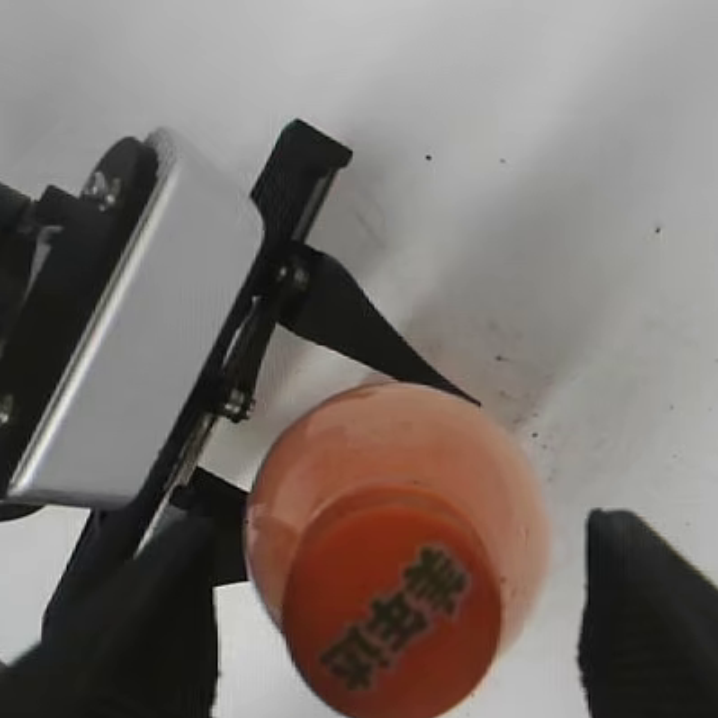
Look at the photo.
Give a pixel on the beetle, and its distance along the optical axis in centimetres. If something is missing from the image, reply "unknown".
unknown

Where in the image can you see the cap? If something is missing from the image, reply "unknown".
[393, 614]

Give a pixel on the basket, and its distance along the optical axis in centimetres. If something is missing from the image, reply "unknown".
unknown

